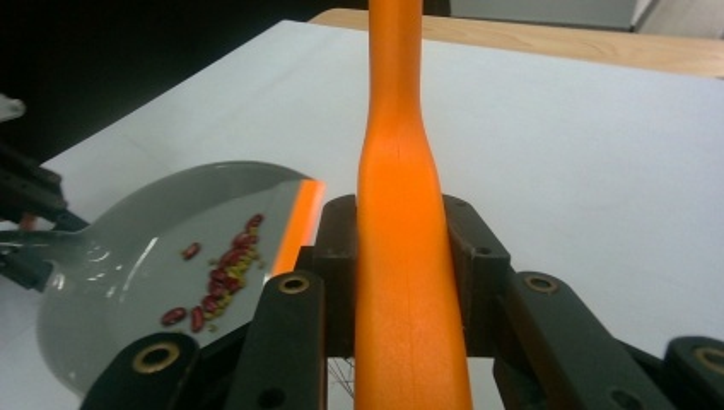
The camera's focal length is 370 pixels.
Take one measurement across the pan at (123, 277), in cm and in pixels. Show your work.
Real size ≈ 18.6 cm
Opposite edges: (39, 314), (314, 210)
Apparent size = √((314 − 39)² + (314 − 210)²) = 294 px
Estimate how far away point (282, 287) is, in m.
0.072
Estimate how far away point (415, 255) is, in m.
0.084
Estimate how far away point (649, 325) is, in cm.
16.8
